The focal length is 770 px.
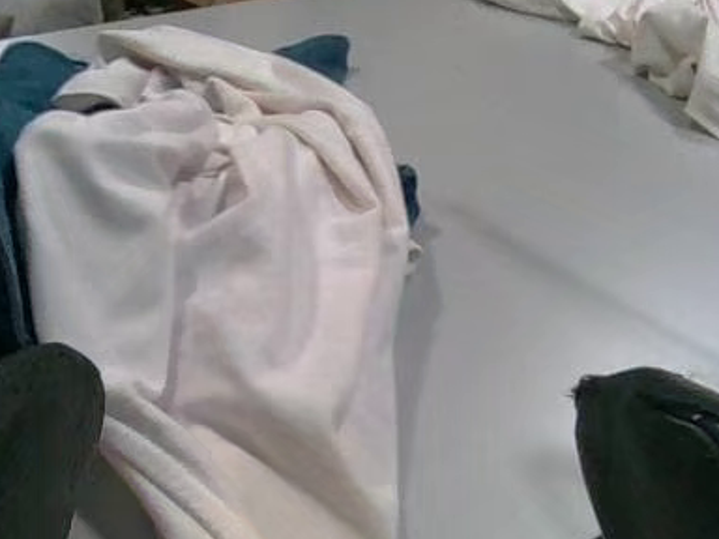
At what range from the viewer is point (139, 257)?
0.228 meters

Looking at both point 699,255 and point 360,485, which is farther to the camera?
point 699,255

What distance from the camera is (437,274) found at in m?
0.330

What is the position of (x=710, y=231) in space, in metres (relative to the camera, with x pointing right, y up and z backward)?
(0.162, 0.016, -0.372)

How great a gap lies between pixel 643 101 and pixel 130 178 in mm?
391

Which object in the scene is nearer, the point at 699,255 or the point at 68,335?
the point at 68,335

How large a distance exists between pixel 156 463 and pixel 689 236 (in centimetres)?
27.8

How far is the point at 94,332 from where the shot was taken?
210 millimetres

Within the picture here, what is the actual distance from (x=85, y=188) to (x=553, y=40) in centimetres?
51.3

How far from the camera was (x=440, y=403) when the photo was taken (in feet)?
0.842

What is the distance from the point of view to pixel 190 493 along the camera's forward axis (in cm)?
18.1

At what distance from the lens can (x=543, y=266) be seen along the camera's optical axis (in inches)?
13.34

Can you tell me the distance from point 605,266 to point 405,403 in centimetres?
13.1

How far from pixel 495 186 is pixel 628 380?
32.3cm

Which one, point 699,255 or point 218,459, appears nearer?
point 218,459

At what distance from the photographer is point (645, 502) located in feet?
0.273

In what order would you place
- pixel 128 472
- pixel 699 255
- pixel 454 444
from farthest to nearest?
1. pixel 699 255
2. pixel 454 444
3. pixel 128 472

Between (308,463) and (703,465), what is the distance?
14.0 cm

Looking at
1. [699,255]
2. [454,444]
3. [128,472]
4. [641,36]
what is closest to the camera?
[128,472]

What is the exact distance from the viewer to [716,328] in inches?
11.87

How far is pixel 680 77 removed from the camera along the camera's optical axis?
0.521 metres

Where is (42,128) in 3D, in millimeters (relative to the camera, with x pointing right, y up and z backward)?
(-101, 45, -236)

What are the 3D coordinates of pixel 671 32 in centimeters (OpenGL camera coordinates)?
(20.5, 15.6, -54.3)
